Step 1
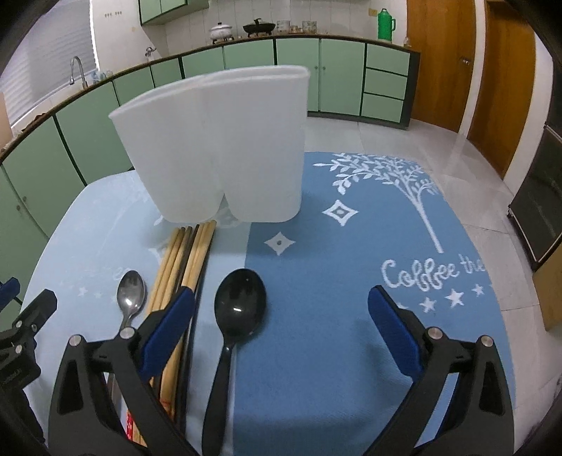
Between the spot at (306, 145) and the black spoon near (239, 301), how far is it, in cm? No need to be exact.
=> 137 cm
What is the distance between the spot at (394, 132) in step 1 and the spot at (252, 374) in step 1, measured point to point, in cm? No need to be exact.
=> 197 cm
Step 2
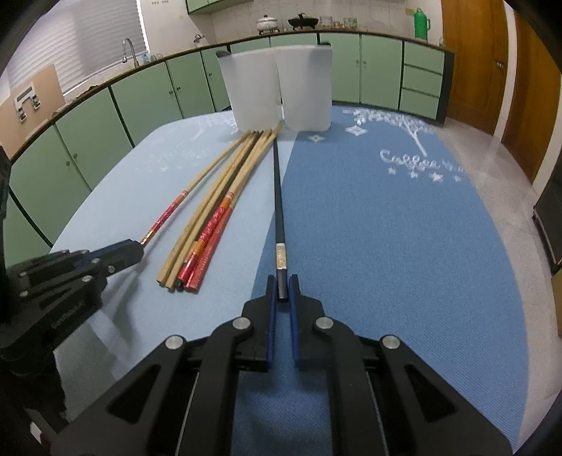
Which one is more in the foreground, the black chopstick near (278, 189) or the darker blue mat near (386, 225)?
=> the darker blue mat
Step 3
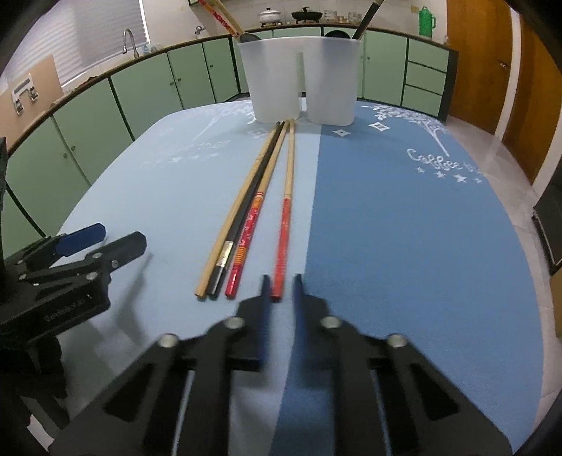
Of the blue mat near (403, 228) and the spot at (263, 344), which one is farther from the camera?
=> the blue mat near (403, 228)
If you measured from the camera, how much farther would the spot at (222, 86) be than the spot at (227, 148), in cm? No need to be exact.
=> 149 cm
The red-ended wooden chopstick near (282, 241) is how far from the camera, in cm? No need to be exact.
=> 14 cm
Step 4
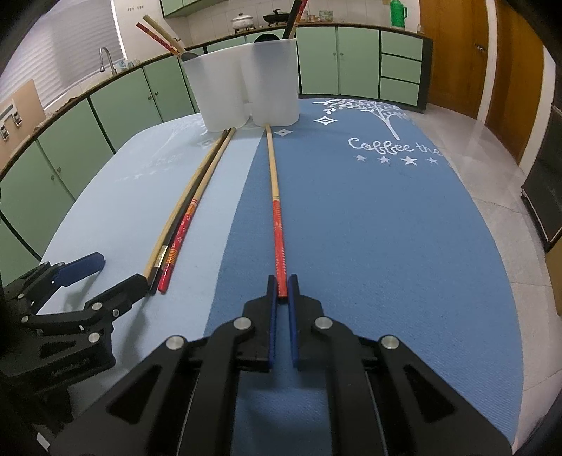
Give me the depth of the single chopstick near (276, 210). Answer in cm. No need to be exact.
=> 16 cm
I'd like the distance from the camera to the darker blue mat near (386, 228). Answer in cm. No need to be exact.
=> 15 cm
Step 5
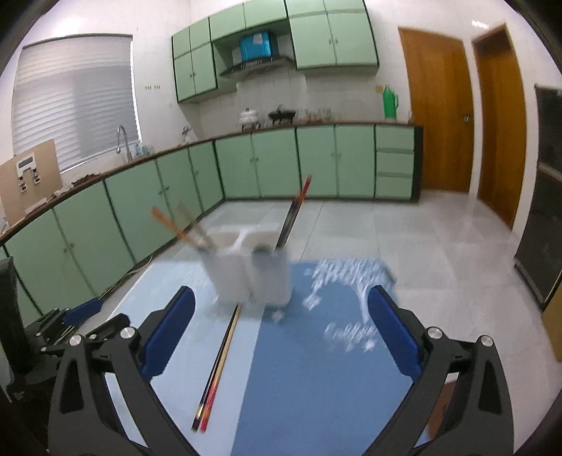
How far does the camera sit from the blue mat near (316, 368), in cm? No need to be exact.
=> 24 cm
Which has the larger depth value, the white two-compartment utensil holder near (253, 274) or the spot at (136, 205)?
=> the spot at (136, 205)
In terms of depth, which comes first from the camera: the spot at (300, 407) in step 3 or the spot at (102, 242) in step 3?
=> the spot at (300, 407) in step 3
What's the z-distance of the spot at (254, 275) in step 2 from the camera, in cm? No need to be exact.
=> 14 cm
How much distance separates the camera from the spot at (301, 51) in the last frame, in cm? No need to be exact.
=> 152 cm
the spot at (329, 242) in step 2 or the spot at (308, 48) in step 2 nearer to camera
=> the spot at (329, 242) in step 2
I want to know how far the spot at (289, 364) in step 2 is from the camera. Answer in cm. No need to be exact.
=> 10 cm
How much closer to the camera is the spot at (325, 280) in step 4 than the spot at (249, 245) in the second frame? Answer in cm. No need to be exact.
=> 3 cm
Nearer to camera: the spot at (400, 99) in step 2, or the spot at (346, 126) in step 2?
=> the spot at (346, 126) in step 2
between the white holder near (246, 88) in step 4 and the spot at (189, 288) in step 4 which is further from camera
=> the white holder near (246, 88) in step 4
